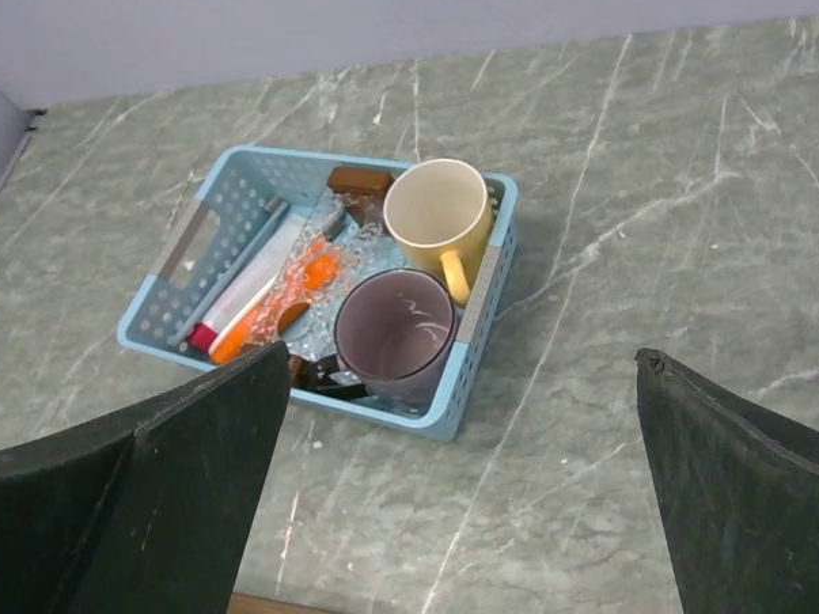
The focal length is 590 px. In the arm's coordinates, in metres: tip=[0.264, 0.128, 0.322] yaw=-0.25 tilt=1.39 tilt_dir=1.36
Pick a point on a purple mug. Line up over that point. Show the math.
Purple mug: pixel (395, 322)
Spot straight below the gripper: (580, 526)
Gap right in the image: about -0.125 m
Gap up in the image: about 0.146 m
Image right, in the arm's axes = (cos(yaw), sin(yaw)) = (cos(-0.25), sin(-0.25)) = (0.969, -0.247)
Image up, in the arm's axes = (-sin(yaw), cos(yaw)) = (0.247, 0.969)
Move = gap right * image right + gap up * image up = -0.125 * (0.969, -0.247) + 0.146 * (0.247, 0.969) = (-0.085, 0.172) m
Target = tip + move = (0.264, 0.128) + (-0.085, 0.172) = (0.179, 0.300) m
Length of the move = sqrt((-0.085)^2 + 0.172^2) = 0.192 m
Lined up before moving (within 0.02 m)? 0.192 >= 0.02, so no
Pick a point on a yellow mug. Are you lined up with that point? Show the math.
Yellow mug: pixel (435, 212)
Spot straight below the gripper: (580, 526)
Gap right in the image: about -0.090 m
Gap up in the image: about 0.230 m
Image right, in the arm's axes = (cos(yaw), sin(yaw)) = (cos(-0.25), sin(-0.25)) = (0.969, -0.247)
Image up, in the arm's axes = (-sin(yaw), cos(yaw)) = (0.247, 0.969)
Move = gap right * image right + gap up * image up = -0.090 * (0.969, -0.247) + 0.230 * (0.247, 0.969) = (-0.030, 0.245) m
Target = tip + move = (0.264, 0.128) + (-0.030, 0.245) = (0.234, 0.373) m
Length of the move = sqrt((-0.030)^2 + 0.245^2) = 0.247 m
Lined up (within 0.02 m)? 0.247 >= 0.02, so no
